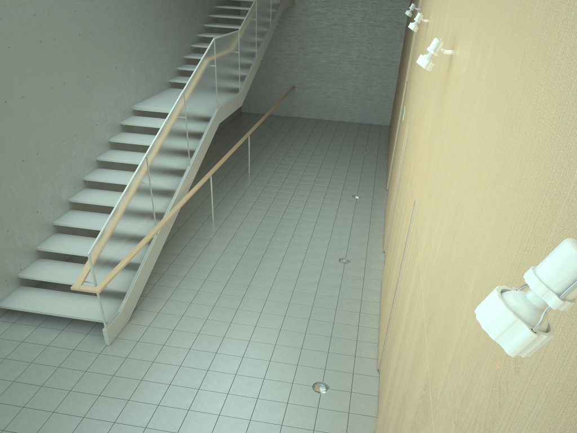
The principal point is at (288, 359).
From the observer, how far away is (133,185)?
5.70 meters

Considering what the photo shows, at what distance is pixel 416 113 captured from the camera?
5.37 m

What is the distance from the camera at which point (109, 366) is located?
5.36 metres

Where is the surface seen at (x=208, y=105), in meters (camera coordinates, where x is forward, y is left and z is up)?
(7.79, 1.31, 4.13)

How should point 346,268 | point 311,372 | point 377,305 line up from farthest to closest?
point 346,268, point 377,305, point 311,372

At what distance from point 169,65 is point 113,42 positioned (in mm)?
2302

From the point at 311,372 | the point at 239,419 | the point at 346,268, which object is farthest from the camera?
the point at 346,268

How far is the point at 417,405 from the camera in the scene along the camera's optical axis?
2509 mm

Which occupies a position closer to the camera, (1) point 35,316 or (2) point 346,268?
(1) point 35,316

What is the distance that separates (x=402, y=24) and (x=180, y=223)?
973 centimetres

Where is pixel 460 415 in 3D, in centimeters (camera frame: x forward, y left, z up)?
(163, -58, -19)

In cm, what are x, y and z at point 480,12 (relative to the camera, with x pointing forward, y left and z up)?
(236, -95, 171)

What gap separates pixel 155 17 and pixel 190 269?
5.30 meters

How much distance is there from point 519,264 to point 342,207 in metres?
8.55

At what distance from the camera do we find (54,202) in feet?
22.0

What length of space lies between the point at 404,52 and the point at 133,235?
9.13m

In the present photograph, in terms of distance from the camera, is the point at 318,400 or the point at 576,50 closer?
the point at 576,50

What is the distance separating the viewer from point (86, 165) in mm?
7335

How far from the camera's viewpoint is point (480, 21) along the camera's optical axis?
2313 mm

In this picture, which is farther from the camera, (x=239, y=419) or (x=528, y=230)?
(x=239, y=419)

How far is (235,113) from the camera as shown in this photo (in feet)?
48.0

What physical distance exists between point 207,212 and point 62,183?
8.85ft

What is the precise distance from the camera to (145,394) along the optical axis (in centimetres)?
504
